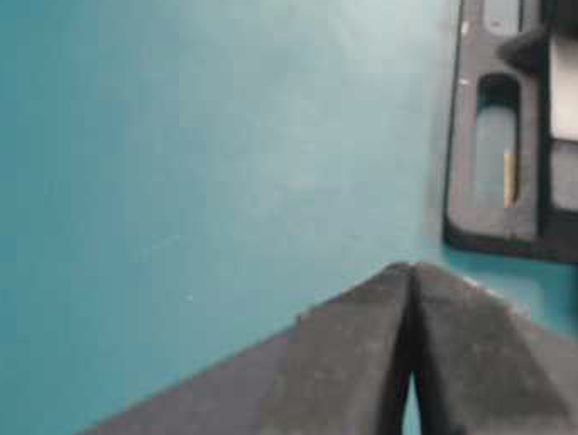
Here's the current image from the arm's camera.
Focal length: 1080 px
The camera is 28.1 cm above the table.
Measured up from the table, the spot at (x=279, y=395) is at 21.2 cm.
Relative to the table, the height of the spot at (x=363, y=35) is 0.0 cm.
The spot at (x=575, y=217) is 2.4 cm above the table.
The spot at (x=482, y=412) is 21.8 cm above the table.
